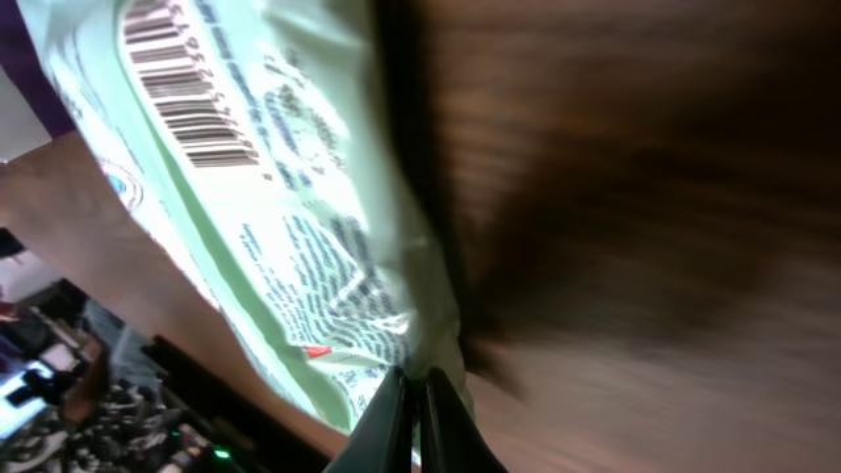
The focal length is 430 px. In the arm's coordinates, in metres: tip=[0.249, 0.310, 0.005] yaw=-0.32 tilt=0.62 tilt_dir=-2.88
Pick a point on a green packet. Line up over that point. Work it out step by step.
Green packet: pixel (220, 92)
Where the gripper would land: (444, 346)
Gap right in the image ~ -0.033 m
Gap up in the image ~ 0.063 m
Image right, in the arm's axes = (cos(yaw), sin(yaw)) = (cos(-0.32), sin(-0.32)) = (0.949, -0.315)
Image up, in the arm's axes = (-sin(yaw), cos(yaw)) = (0.315, 0.949)
Move = gap right * image right + gap up * image up = -0.033 * (0.949, -0.315) + 0.063 * (0.315, 0.949) = (-0.011, 0.070) m
Target = tip + move = (0.249, 0.310) + (-0.011, 0.070) = (0.238, 0.380) m
Distance to move = sqrt((-0.011)**2 + 0.070**2) = 0.071 m
Lined up already (within 0.02 m)? 0.071 >= 0.02, so no
